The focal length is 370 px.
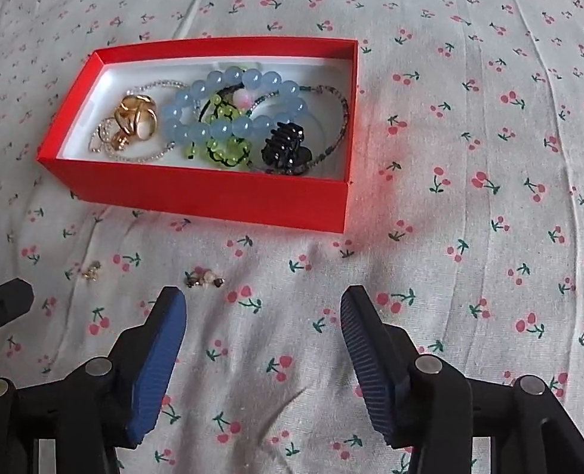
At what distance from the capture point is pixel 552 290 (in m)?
0.168

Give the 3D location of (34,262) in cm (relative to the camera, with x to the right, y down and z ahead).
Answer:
(-18.0, 2.3, 21.2)

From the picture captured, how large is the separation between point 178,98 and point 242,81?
0.039m

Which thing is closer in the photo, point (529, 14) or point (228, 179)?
point (228, 179)

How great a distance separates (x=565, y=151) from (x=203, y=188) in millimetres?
232

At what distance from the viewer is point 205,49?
200mm

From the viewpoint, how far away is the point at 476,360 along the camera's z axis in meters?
0.164

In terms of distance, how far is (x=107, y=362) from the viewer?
76 mm

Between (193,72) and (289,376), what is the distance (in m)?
0.187

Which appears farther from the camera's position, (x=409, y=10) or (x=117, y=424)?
(x=409, y=10)

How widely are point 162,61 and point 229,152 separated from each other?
9.2 cm

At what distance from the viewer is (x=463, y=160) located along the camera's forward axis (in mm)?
203

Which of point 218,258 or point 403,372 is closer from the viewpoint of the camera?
point 403,372

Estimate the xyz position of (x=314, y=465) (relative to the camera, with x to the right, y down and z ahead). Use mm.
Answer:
(12, 110, 151)

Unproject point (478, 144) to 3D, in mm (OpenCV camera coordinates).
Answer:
(118, -55, 204)

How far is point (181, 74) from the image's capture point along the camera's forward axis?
21.1cm

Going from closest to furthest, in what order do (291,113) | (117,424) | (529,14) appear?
(117,424) → (291,113) → (529,14)

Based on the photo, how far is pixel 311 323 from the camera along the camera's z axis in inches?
7.33

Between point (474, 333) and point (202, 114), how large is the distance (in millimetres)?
188

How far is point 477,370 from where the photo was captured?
0.162m

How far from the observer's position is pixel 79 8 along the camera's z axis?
0.312 m

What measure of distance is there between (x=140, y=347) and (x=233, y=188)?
102 millimetres

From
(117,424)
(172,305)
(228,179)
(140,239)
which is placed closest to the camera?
(117,424)
